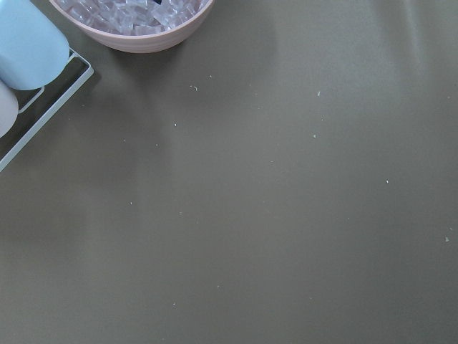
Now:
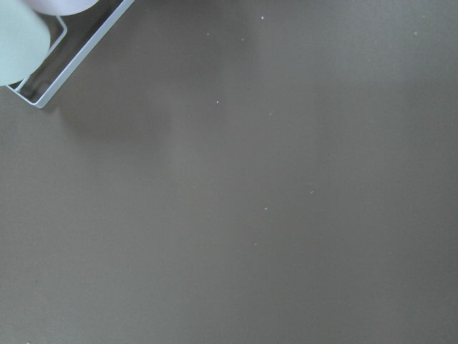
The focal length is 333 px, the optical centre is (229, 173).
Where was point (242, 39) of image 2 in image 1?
[156, 145]
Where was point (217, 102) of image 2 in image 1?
[131, 203]
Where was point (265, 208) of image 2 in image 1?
[175, 303]
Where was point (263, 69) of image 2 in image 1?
[175, 171]
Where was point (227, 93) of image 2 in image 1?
[141, 195]
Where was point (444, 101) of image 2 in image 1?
[341, 196]
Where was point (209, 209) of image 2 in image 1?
[121, 307]
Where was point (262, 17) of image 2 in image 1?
[175, 124]
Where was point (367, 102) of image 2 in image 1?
[271, 199]
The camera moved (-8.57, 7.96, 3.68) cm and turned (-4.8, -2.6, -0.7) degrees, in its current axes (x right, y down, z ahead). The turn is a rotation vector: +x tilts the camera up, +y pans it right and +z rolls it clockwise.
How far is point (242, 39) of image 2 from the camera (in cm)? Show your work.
In image 1: (156, 145)
Lens distortion: small
With the camera's turn undone = (156, 145) rotated by (4.8, 2.6, 0.7) degrees = (172, 116)
Parallax in y = 116 - 39 = 77 px
Pixels from centre = 116 - 173 = -57 px
Depth = (focal length · move down - pixels from centre · move ahead) / parallax = (333 · 7.96 - (-57) · 3.68) / 77 = (2650.68 - (-209.76)) / 77 = 2860.44 / 77 = 37.1 cm
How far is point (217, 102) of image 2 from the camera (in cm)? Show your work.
In image 1: (131, 203)
Lens distortion: small
With the camera's turn undone = (131, 203) rotated by (4.8, 2.6, 0.7) degrees = (147, 174)
Parallax in y = 174 - 102 = 72 px
Pixels from centre = 174 - 173 = 1 px
Depth = (focal length · move down - pixels from centre · move ahead) / parallax = (333 · 7.96 - 1 · 3.68) / 72 = (2650.68 - 3.68) / 72 = 2647 / 72 = 36.8 cm
